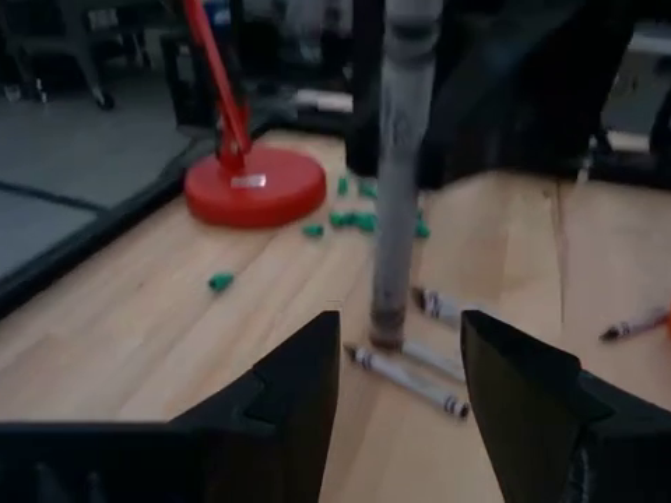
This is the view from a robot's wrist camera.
* **gripper-frame up/down to the silvery grey crayon at (372, 362):** down 116 millimeters
* **depth to the silvery grey crayon at (372, 362):** 305 millimeters
* **the silvery grey crayon at (372, 362) offset from gripper (L/R):** left 8 millimeters
